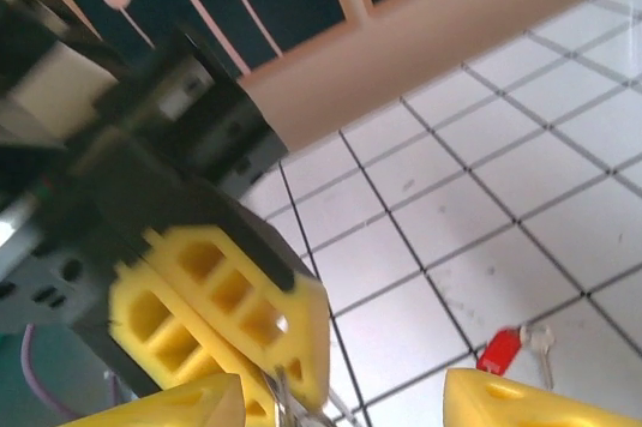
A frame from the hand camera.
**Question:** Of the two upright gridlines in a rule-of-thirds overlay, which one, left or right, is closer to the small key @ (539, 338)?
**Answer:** Right

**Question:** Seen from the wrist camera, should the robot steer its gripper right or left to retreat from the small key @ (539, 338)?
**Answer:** Left

